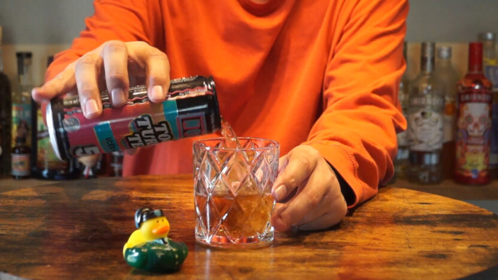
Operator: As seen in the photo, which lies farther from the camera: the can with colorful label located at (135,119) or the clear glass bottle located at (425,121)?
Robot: the clear glass bottle
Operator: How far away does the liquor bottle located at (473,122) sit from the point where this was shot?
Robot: roughly 152.9 centimetres
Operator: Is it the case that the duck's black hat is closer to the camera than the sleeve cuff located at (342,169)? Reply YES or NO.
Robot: YES
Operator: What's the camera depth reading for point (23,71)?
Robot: roughly 157.9 centimetres
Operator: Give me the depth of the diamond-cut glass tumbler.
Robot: roughly 79.2 centimetres
